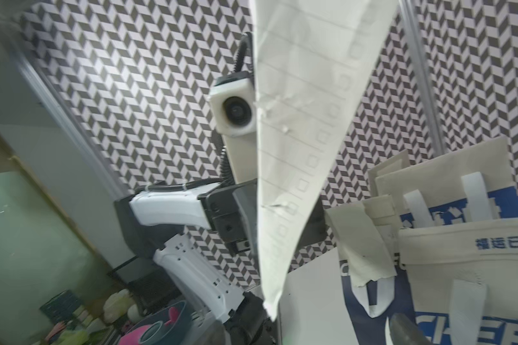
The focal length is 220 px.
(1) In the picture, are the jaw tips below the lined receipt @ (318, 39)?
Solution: Yes.
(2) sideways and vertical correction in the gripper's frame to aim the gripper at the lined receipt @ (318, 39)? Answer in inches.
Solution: Shift 0.1 in right and 3.9 in up.
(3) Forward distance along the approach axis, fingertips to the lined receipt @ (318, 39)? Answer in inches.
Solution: Roughly 0.8 in ahead of the tips.
